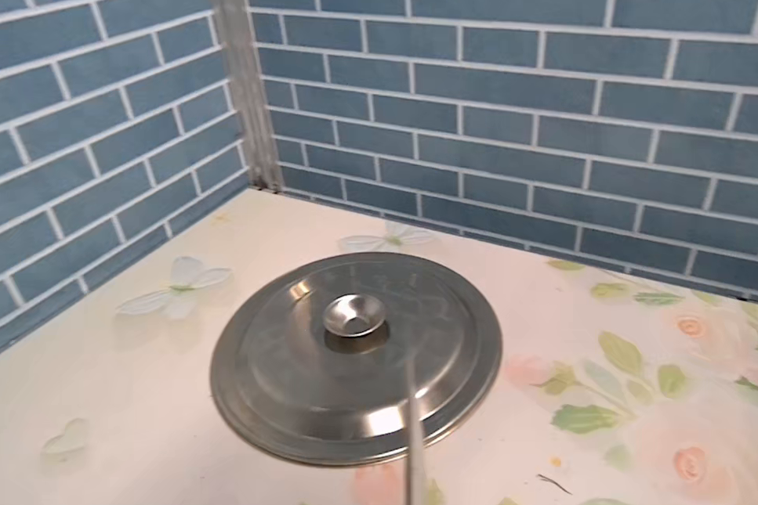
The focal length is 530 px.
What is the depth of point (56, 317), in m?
0.52
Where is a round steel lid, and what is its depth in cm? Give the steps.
Position in the image: (317, 348)
Edge pixels: (222, 415), (487, 302)
Apparent size = √((487 − 222)² + (415 − 302)²) = 288 px
Physical size ≈ 24.9 cm
Depth = focal length × physical size ÷ apparent size = 530 × 24.9 ÷ 288 = 45.8 cm
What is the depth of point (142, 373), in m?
0.47
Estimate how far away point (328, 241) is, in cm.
61.7
